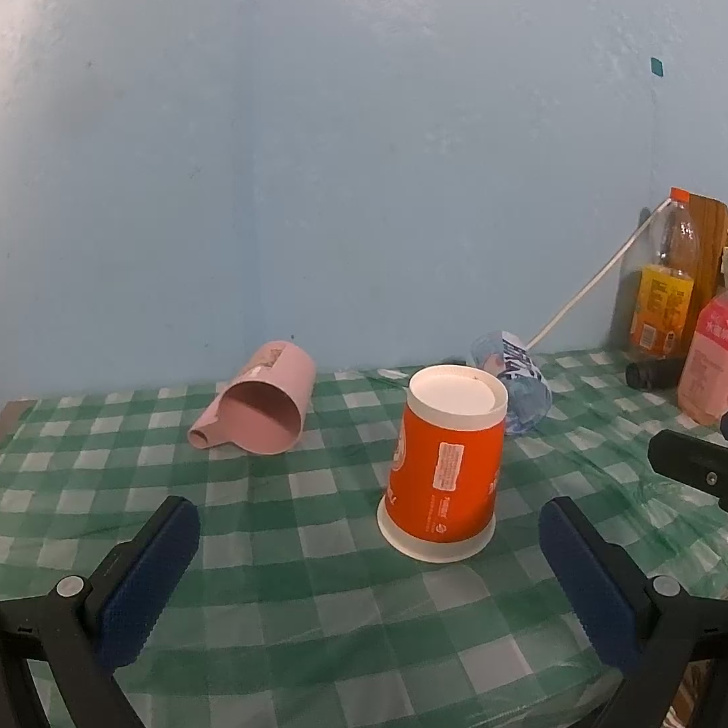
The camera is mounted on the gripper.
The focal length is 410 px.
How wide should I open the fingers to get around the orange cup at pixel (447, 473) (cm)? I'd say 6.5 centimetres.
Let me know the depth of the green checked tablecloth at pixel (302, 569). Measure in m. 0.243 metres from the camera.
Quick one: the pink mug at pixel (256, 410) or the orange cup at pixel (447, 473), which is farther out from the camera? The pink mug, I'd say.
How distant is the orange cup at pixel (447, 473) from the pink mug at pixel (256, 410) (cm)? Looks like 20.4 centimetres.
